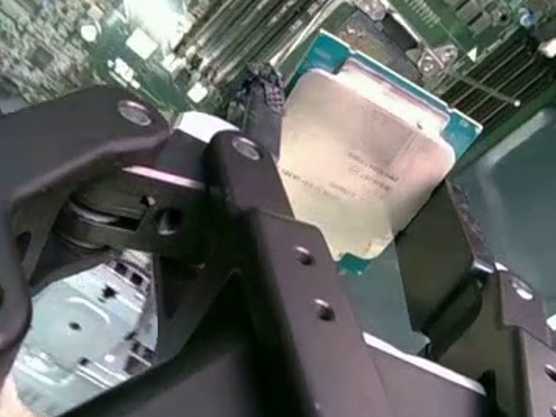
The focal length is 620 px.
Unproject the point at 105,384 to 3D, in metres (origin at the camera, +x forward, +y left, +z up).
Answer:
(0.373, 0.103, -0.105)

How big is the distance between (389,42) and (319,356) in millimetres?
285

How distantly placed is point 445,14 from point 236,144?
9.69 inches

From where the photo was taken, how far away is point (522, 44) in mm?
325

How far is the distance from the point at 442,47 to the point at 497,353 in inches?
10.31

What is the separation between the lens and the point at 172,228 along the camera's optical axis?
4.26 inches

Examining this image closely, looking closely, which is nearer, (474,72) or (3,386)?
(3,386)

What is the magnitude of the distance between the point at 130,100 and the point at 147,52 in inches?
9.74

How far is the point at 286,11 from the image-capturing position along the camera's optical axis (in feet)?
1.067

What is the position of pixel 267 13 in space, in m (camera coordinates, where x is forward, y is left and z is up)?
(0.325, 0.005, 0.102)

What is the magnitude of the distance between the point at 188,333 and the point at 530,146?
297 mm

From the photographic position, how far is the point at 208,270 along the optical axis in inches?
3.88

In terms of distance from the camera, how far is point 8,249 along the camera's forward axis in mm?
72

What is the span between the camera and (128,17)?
335 millimetres

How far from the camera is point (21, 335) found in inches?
2.59

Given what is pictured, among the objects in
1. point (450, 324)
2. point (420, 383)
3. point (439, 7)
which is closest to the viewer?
point (420, 383)

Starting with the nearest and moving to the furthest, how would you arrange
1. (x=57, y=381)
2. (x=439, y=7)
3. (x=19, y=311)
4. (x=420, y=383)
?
(x=19, y=311), (x=420, y=383), (x=439, y=7), (x=57, y=381)

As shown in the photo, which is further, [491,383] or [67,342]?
[67,342]

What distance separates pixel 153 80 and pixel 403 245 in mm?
237

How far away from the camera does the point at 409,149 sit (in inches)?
5.62

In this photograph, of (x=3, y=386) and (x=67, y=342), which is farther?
(x=67, y=342)

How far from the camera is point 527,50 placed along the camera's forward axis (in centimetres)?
32.7

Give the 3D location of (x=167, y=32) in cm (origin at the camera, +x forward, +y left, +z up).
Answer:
(33.7, 5.9, 9.6)
